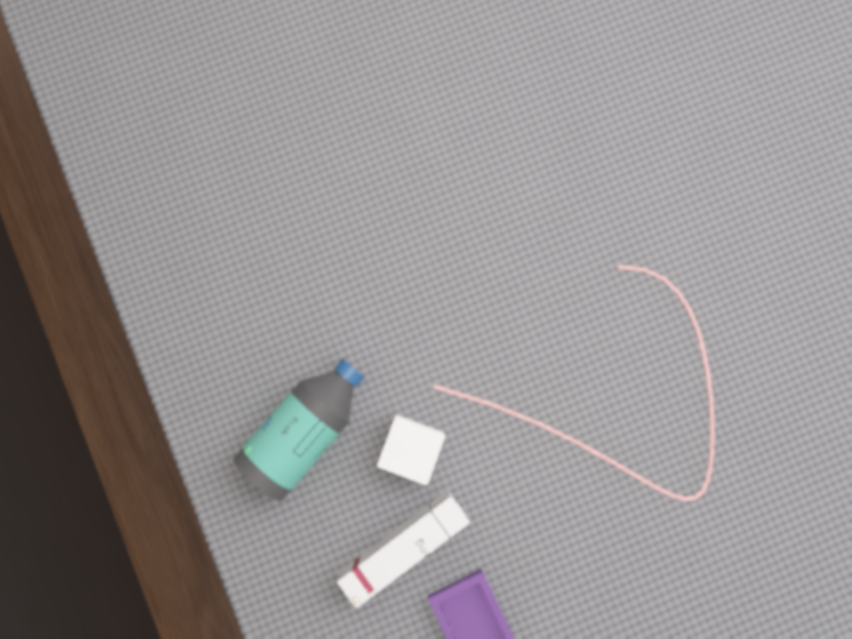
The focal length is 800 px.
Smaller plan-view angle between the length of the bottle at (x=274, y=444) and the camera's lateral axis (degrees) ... 50 deg
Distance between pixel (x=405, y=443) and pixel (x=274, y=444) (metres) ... 0.126 m
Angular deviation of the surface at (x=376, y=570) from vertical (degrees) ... 89 deg
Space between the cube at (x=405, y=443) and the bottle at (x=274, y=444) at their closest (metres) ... 0.041 m
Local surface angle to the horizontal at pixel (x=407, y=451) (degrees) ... 0 deg
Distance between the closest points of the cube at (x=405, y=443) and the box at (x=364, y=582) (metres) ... 0.023 m
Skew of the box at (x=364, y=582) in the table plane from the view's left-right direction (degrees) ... 36 deg
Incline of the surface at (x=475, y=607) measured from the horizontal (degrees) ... 0 deg
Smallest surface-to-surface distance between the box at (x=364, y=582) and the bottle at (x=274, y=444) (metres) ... 0.092 m
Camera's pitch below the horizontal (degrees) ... 85 deg
